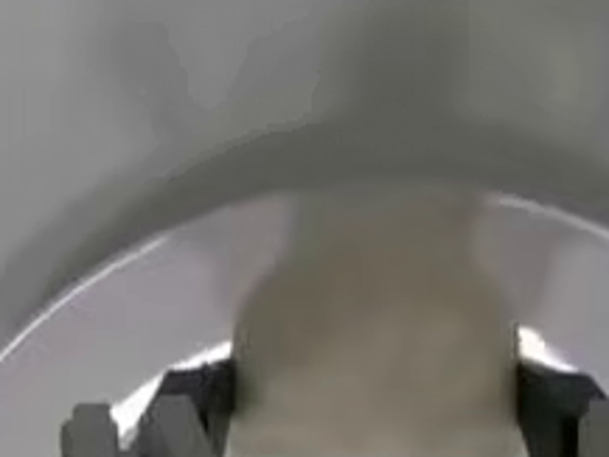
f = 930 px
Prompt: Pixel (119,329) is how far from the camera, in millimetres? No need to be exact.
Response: 274 millimetres

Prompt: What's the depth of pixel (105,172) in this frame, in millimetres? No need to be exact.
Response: 291 millimetres

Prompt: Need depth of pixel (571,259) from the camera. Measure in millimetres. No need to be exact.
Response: 276 millimetres

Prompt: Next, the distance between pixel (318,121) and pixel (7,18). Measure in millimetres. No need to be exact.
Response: 102 millimetres

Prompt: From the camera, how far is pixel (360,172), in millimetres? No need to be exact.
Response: 293 millimetres

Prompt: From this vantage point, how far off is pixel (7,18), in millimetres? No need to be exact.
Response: 289 millimetres

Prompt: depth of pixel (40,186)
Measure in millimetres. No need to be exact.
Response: 290 millimetres

